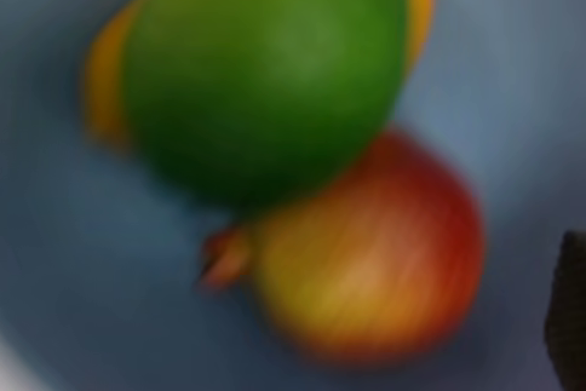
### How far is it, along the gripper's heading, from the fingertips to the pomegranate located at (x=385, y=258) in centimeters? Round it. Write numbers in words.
Seven centimetres.

